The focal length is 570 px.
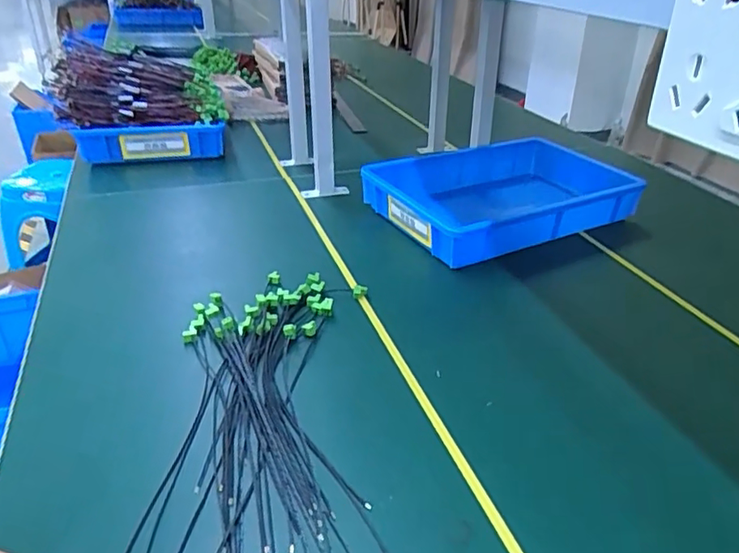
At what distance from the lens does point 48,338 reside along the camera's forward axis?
110.4 cm

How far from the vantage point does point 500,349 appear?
2.211 ft

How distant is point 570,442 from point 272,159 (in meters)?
0.833

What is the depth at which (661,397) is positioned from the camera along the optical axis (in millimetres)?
678

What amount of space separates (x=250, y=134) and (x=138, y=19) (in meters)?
1.083

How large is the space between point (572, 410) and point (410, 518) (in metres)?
0.226

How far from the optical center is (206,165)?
1.146 m

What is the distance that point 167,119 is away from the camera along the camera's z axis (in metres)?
1.096

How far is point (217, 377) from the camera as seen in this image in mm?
628

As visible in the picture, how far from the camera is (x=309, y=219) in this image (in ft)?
3.168

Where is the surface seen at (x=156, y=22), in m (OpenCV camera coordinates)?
(-0.722, -0.871, 2.003)

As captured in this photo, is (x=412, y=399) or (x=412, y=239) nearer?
(x=412, y=399)

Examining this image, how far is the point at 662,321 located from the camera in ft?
2.510

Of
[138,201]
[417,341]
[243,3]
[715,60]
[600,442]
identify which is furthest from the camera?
[243,3]

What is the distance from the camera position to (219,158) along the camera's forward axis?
115.8 centimetres

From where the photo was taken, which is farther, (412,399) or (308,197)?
(308,197)

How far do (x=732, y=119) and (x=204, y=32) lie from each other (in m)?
2.066

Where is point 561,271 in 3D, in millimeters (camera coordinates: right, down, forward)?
(299, -7, 860)

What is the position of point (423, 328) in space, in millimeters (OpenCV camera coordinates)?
(70, 66, 723)

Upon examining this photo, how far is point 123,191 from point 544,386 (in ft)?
2.605

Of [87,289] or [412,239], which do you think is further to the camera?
[87,289]

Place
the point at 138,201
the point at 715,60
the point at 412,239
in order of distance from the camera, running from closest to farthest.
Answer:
the point at 715,60, the point at 412,239, the point at 138,201

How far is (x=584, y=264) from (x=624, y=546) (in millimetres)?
485
